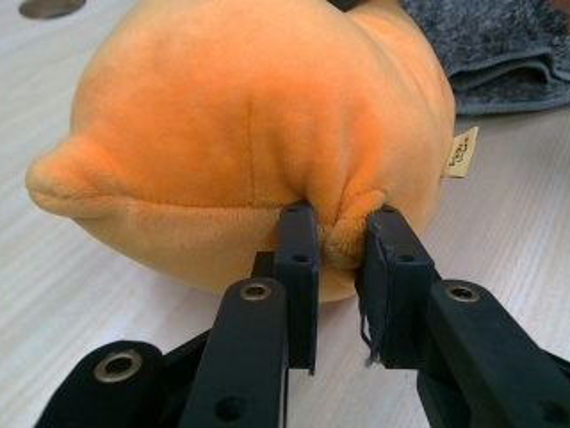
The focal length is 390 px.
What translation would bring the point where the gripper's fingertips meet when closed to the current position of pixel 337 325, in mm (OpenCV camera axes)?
(6, 37, 40)

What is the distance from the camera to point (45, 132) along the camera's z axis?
0.732 feet

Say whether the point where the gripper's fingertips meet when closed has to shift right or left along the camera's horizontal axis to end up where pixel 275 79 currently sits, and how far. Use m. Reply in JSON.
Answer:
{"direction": "left", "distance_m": 0.018}

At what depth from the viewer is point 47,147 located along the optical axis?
21.6 cm

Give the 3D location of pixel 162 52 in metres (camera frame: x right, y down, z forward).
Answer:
(-0.033, -0.044, 0.107)

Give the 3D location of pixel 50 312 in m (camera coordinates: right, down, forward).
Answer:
(-0.094, 0.040, 0.159)

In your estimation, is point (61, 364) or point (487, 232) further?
point (487, 232)

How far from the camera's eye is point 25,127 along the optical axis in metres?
0.23

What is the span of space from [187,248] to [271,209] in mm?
24

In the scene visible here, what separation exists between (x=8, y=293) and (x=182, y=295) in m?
0.07

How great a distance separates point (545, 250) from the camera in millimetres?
170

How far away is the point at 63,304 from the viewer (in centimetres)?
16.1

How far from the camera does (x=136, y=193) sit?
0.10m

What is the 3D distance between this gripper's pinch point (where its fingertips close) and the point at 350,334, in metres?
0.06

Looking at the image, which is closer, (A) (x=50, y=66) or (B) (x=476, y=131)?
(B) (x=476, y=131)

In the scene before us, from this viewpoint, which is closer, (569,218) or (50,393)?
(50,393)

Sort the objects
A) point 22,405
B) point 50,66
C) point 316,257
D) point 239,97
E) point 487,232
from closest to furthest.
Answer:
point 316,257, point 239,97, point 22,405, point 487,232, point 50,66

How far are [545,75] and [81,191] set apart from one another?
26.0 centimetres

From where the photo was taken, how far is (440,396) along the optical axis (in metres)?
0.07

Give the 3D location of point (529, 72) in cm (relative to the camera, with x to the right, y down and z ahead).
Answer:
(15.3, -8.8, 23.2)

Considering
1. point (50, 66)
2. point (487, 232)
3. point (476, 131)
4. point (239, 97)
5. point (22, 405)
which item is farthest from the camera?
point (50, 66)

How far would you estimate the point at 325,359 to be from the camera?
0.477ft

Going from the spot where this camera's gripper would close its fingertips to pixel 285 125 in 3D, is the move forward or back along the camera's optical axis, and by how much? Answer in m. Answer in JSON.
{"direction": "back", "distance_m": 0.022}

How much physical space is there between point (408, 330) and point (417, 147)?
0.05 metres

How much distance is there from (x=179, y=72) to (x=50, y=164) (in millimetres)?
40

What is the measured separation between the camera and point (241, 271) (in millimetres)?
108

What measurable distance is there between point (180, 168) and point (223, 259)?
1.03 inches
